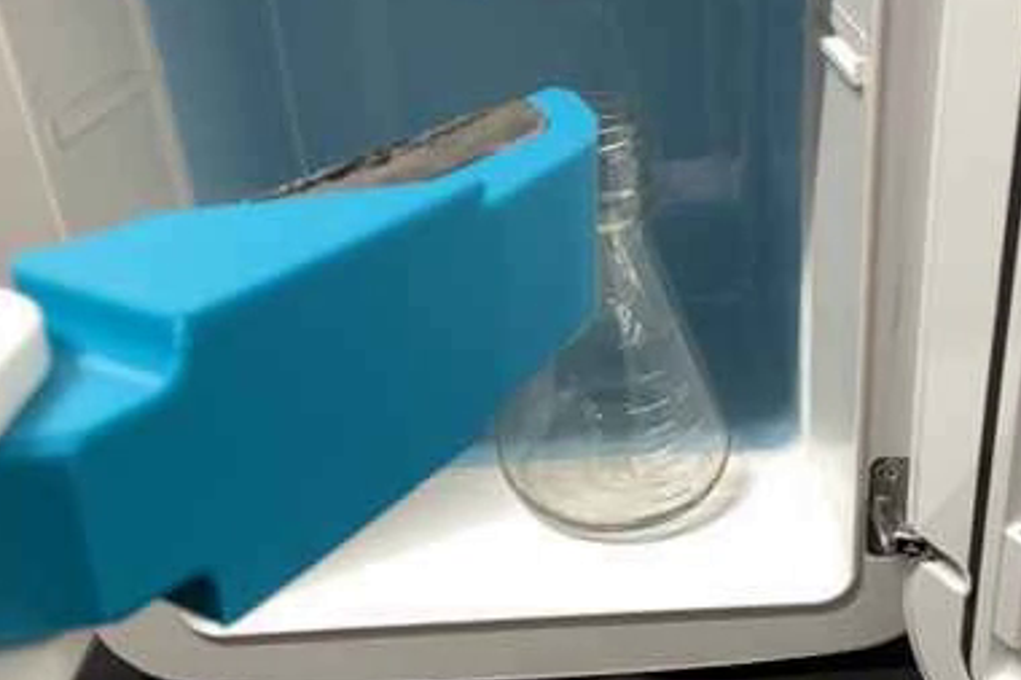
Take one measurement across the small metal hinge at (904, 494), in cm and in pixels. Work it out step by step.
True span ~ 2.8 cm
Edges: (904, 458), (904, 557)
Span in the image = 557 - 458 = 99 px
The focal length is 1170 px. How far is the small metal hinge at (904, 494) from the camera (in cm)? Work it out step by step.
Distance = focal length * true span / span in the image = 1170 * 2.8 / 99 = 33.1 cm
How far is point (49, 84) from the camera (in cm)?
31.7
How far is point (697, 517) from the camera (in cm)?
39.5
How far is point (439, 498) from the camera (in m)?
0.416
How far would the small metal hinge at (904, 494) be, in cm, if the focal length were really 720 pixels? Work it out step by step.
Distance = focal length * true span / span in the image = 720 * 2.8 / 99 = 20.4 cm
